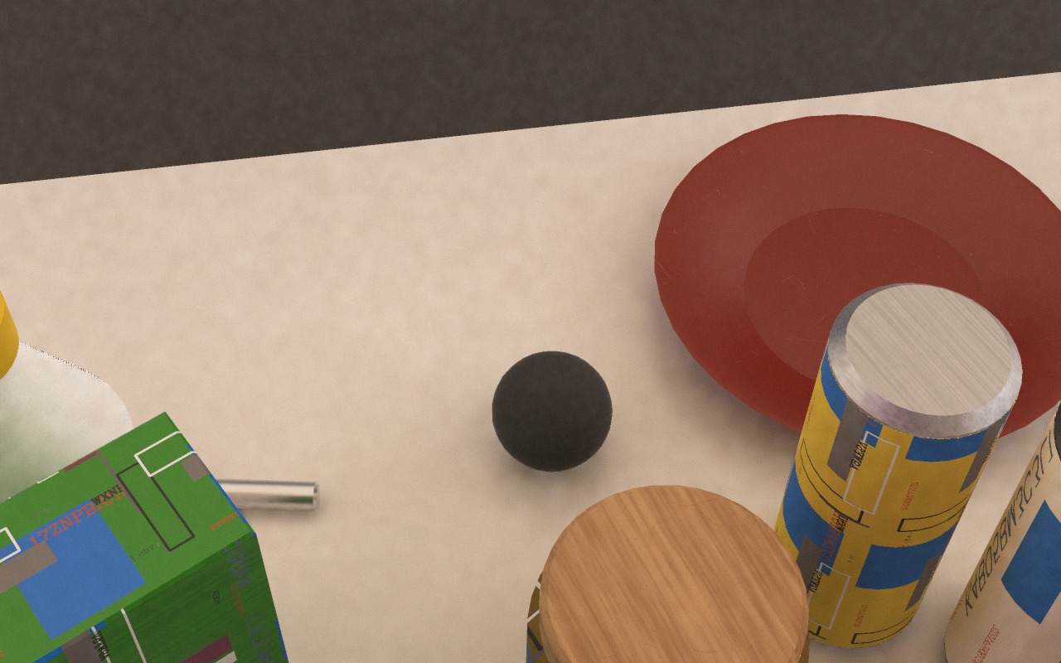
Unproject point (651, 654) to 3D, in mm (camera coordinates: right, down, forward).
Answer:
(32, 85, 396)

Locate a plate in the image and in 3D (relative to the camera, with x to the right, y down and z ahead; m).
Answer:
(844, 237), at (0.127, -0.038, 0.609)

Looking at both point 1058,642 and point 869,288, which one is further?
point 869,288

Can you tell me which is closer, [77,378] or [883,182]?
[77,378]

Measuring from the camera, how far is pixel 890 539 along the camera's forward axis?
440 millimetres

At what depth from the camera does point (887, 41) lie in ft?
3.722

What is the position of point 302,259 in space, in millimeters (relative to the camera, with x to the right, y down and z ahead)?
(-92, -29, 602)

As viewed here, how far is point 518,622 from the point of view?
0.505 m

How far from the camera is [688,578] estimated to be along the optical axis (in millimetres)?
410

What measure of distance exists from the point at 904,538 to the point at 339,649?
0.188 m

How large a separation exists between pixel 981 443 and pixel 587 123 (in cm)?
29.1

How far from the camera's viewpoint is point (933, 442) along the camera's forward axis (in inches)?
15.73

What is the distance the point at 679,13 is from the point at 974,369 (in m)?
0.714

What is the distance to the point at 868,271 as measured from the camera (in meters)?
0.598

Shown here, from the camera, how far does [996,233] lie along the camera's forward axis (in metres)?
0.602

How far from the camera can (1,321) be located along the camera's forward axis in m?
0.335

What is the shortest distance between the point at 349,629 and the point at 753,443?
0.530ft

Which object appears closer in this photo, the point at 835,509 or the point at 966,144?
the point at 835,509
